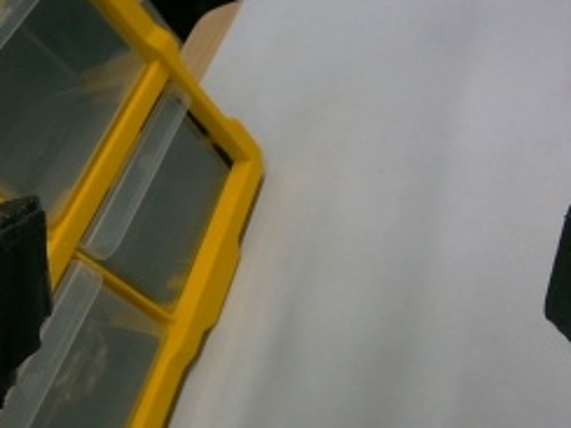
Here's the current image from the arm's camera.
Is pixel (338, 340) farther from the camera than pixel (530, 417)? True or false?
True.
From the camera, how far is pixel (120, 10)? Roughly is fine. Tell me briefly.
Estimated at 26 centimetres.
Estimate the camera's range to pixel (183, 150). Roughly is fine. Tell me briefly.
31 centimetres, roughly.
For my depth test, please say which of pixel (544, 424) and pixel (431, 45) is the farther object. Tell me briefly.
Pixel (431, 45), it's more distant.
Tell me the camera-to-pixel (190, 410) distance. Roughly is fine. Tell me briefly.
Close to 29 centimetres.
